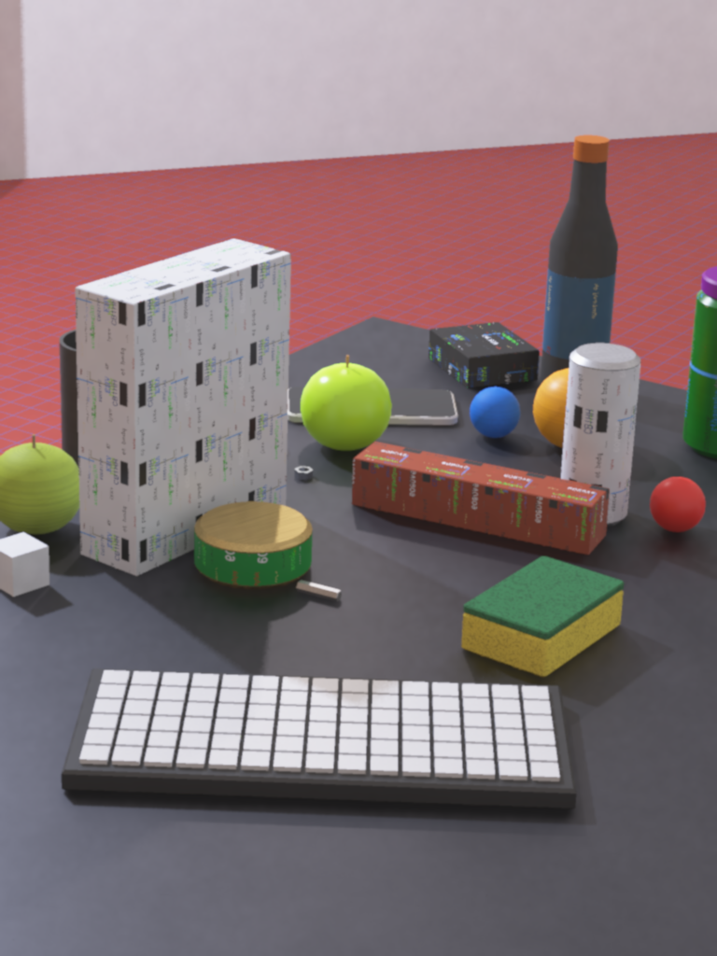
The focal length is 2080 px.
[INFO] the box at (484, 355) / the can at (253, 545) distance: 0.48 meters
[INFO] camera depth of the can at (253, 545): 1.47 meters
[INFO] the box at (484, 355) depth from viewpoint: 1.87 meters
[INFO] depth at the point at (277, 464): 1.59 meters
[INFO] the point at (342, 936) z distance from camera: 1.10 meters
